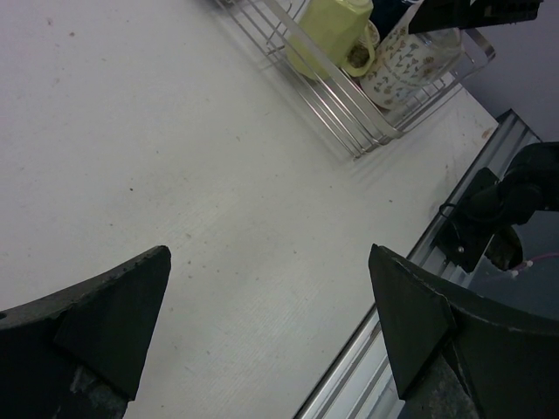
How far into the scene is the yellow-green mug at 327,30, counting from the camera? In centimeters, please. Roughly is fine. Leave out the unit. -> 41
Where along the depth axis is the patterned white cup at 406,61, counting from the camera? In centimeters, please. Roughly is fine. Leave out the unit. -> 44
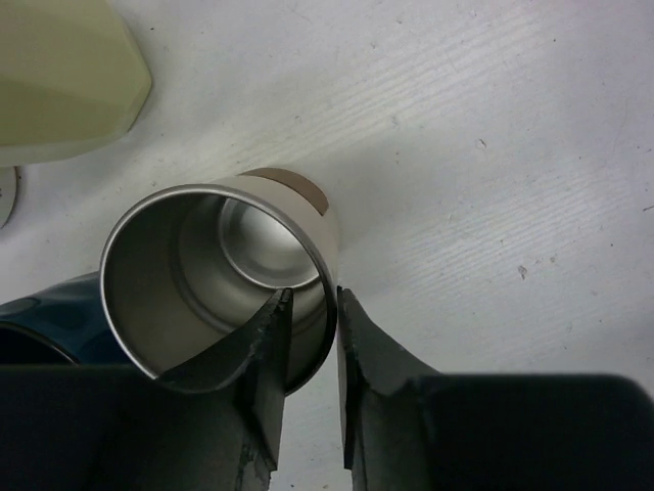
How far into the scene is the spot at 535,82, counting from the camera? In centimeters, please. Roughly is fine. Leave out the unit. -> 17
Where along the depth axis is the spot at 403,287, counting from the camera? In centimeters, please. Roughly is fine. Leave out the unit. -> 20
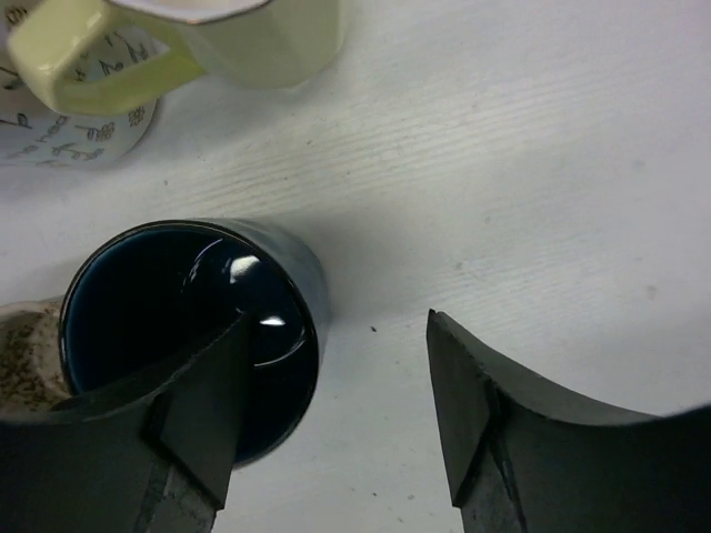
How far into the scene is the spot at 78,251, counting from the camera? In centimeters, please. Roughly is fine. Leave out the unit. -> 23
Where along the depth axis is the cream mug at 223,46, counting from the camera? In centimeters, please. Roughly is fine. Leave out the unit. -> 12
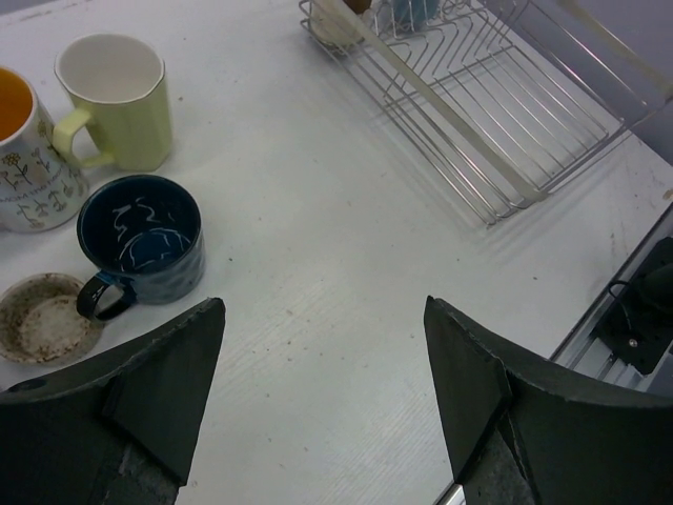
How far into the scene is the navy mug at 142,237, counting from the camera? In centimeters, please. Roughly is fine. Leave out the unit. -> 37
Where along the depth axis is the spot at 536,472, counting from the camera? In centimeters, please. Roughly is fine. Leave out the unit. -> 7
